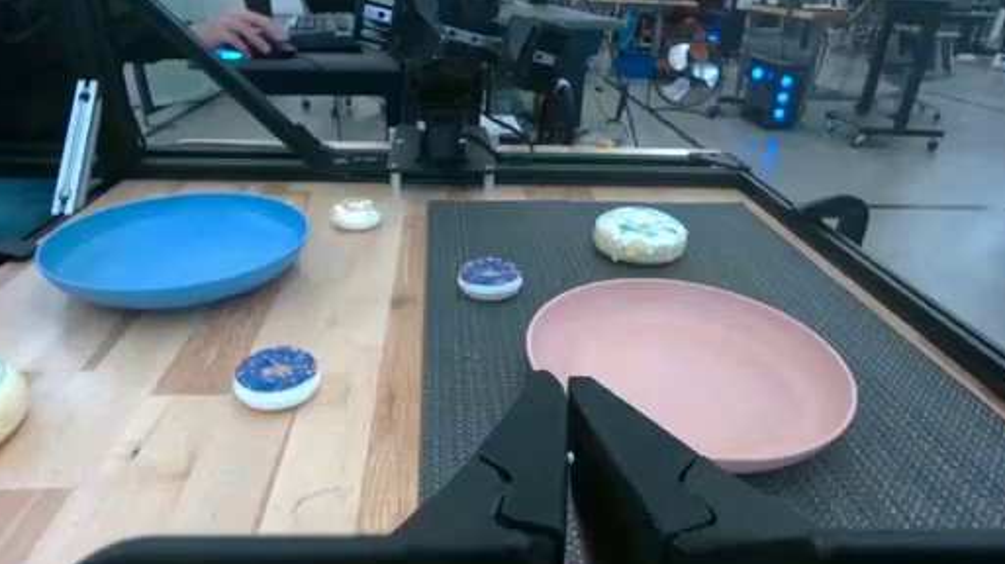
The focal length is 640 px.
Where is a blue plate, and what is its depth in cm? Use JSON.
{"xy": [163, 253], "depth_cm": 53.0}
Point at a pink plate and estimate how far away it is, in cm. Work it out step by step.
Location: (725, 371)
Edge pixels: (565, 292), (839, 435)
Size in the image = √((839 - 565)² + (435 - 292)²) = 309 px
Actual size ≈ 19.6 cm
Distance from the camera = focal length · actual size / size in the image = 640 · 19.6 / 309 = 40.6 cm
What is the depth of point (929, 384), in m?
0.418
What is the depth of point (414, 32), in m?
0.516
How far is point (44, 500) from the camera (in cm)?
30.2
